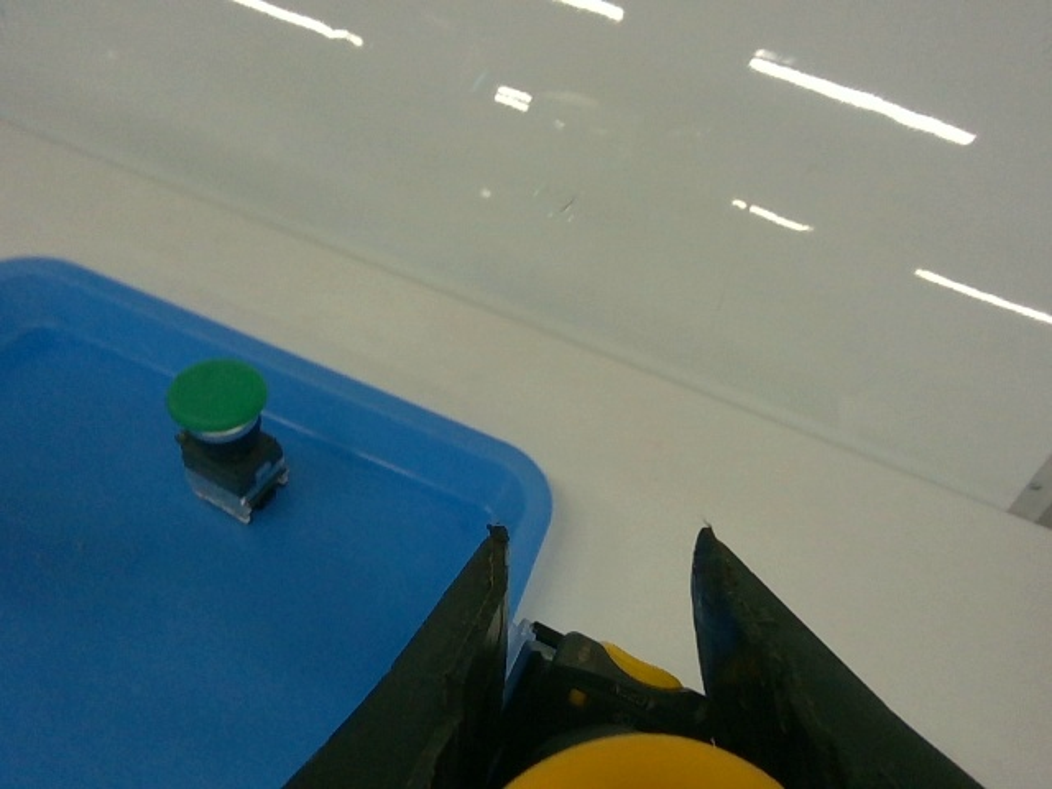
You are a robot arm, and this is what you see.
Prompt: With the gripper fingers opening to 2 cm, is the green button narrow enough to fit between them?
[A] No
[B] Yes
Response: [A] No

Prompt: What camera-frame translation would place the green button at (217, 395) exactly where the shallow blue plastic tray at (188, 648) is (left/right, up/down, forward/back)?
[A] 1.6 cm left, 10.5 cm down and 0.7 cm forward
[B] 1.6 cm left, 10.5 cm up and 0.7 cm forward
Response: [A] 1.6 cm left, 10.5 cm down and 0.7 cm forward

